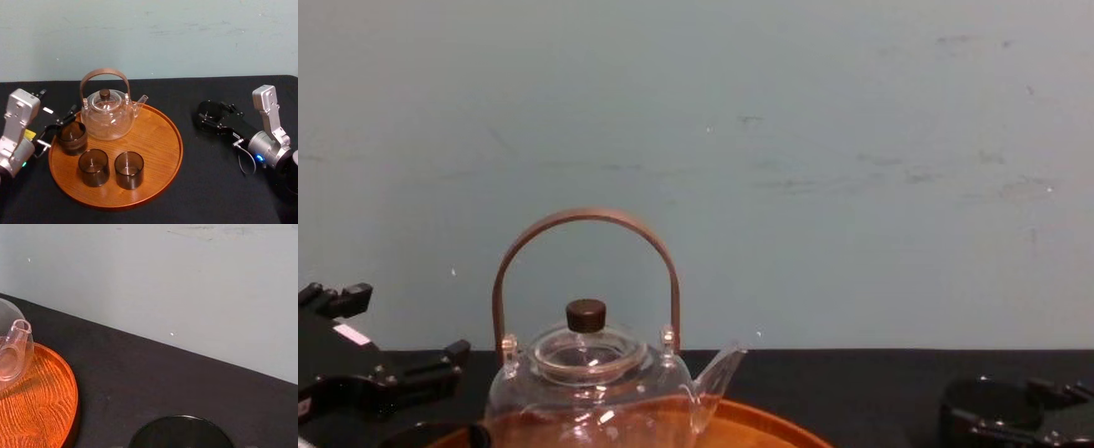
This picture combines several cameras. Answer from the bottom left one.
Q1. Quick one: point 168,347 or point 85,315, which is farther out from the camera?
A1. point 85,315

Q2. Say the depth of the tabletop seen at 179,383. Give it in cm. Digits only.
A2. 34.2

Q3. how far is the tabletop seen at 179,383 from point 114,255 in real life
Give it in cm. Digits only.
A3. 20.8

